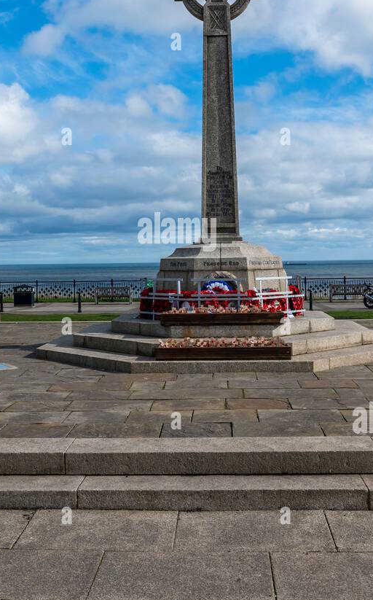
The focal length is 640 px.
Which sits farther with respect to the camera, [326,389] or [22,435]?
[326,389]

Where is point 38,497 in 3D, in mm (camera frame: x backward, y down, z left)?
(-5535, 1677, 1263)

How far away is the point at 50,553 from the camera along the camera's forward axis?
4.63 metres

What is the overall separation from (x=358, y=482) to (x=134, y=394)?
362cm

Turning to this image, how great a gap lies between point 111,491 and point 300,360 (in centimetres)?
518

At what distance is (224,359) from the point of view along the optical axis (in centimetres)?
1027

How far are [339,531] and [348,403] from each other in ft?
9.51

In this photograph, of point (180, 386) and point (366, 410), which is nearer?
point (366, 410)

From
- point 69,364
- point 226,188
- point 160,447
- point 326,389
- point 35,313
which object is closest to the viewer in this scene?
point 160,447

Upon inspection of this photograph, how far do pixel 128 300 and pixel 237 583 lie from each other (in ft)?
94.2

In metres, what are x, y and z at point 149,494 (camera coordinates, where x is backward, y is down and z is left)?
(-5.49, 1.63, 0.31)

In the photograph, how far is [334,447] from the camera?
5916 mm

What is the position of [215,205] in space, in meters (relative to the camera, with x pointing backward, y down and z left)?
(-14.41, -2.14, -0.65)

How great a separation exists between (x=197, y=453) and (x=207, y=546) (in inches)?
46.7

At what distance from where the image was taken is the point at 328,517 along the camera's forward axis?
5290 mm

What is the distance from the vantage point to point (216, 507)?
5451 millimetres

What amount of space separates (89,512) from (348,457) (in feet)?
7.59

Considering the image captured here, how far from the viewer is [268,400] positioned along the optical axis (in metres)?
7.98

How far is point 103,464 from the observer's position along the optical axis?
5.86 m

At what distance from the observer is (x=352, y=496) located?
5.46 meters

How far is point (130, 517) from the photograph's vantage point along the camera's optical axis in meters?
5.32

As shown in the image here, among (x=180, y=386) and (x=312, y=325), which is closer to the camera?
(x=180, y=386)

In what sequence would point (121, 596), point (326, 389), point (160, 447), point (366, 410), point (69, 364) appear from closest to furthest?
1. point (121, 596)
2. point (160, 447)
3. point (366, 410)
4. point (326, 389)
5. point (69, 364)
